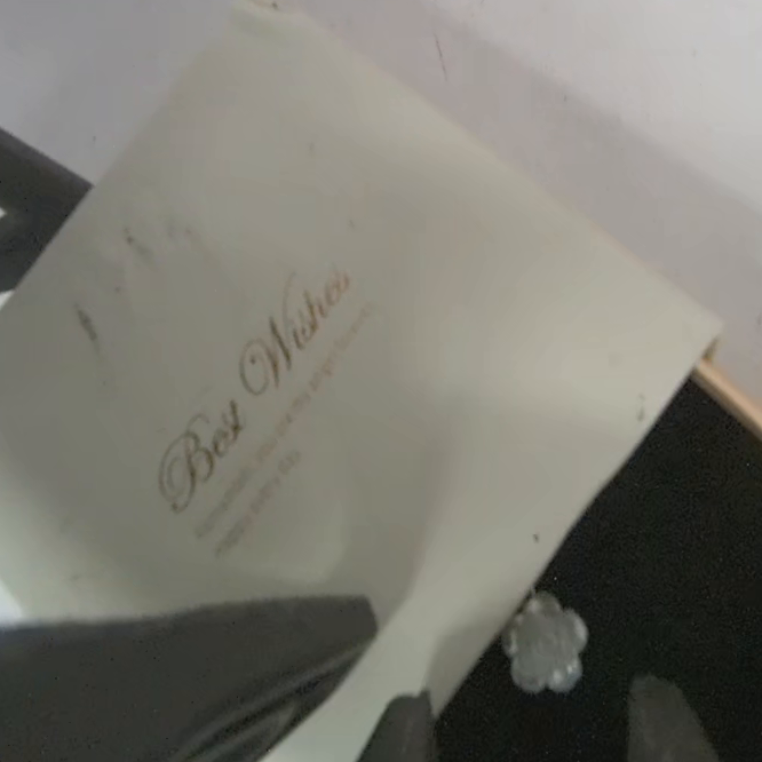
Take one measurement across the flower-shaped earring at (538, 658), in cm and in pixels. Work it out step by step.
Real span ≈ 1.4 cm
Edge pixels: (518, 686), (574, 610)
Span in the image = √((574 - 518)² + (686 - 610)²) = 94 px
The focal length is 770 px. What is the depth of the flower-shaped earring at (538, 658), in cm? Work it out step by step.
Distance from the camera = focal length · real span / span in the image = 770 · 1.4 / 94 = 11.5 cm
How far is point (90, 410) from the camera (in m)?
0.109
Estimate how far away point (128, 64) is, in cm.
16.9
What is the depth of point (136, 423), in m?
0.107
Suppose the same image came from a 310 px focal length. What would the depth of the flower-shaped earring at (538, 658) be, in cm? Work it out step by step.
Distance from the camera = focal length · real span / span in the image = 310 · 1.4 / 94 = 4.6 cm
